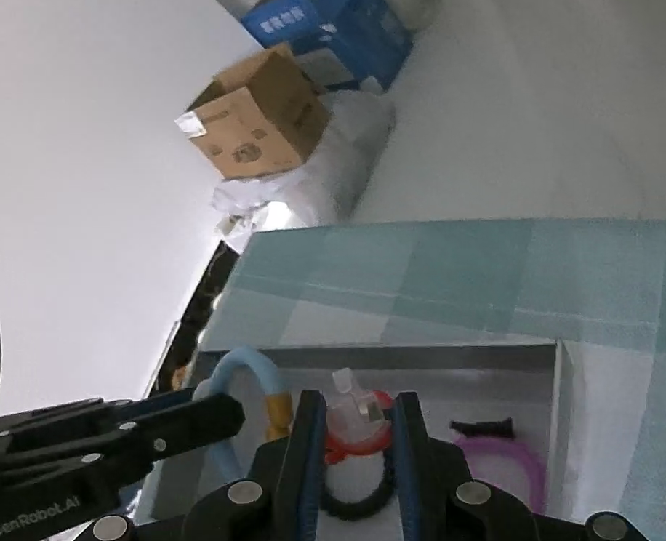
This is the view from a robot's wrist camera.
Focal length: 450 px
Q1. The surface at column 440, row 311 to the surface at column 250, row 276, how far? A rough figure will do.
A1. 16cm.

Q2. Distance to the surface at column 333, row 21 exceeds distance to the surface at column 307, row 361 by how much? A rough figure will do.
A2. 80cm.

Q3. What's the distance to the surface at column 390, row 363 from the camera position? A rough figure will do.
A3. 17cm.

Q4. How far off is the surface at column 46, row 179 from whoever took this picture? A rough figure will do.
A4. 83cm.

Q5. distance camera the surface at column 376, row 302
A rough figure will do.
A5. 26cm.

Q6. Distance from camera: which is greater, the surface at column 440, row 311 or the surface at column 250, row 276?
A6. The surface at column 250, row 276.

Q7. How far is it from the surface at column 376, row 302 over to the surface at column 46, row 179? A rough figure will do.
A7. 90cm.

